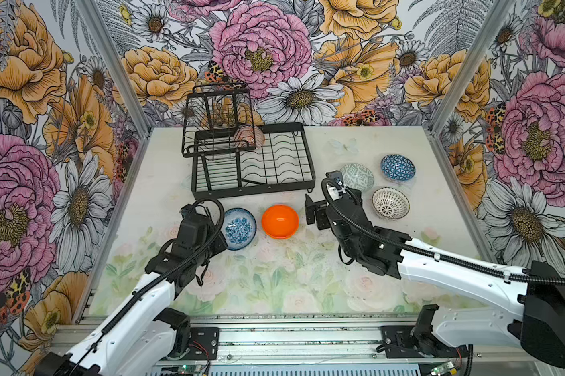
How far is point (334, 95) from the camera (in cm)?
115.7
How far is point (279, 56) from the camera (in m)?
1.031
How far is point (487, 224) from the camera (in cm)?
98.1
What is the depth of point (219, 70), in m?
1.071
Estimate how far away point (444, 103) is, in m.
1.172
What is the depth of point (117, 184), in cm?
107.2
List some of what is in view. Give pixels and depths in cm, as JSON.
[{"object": "dark blue patterned bowl", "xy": [398, 167], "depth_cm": 109.0}]
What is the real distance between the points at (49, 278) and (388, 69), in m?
1.170
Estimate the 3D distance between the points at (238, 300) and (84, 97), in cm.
72.6
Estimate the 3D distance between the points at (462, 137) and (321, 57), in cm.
59.7
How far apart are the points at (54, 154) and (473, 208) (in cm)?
128.0
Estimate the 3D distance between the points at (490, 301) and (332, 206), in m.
0.273
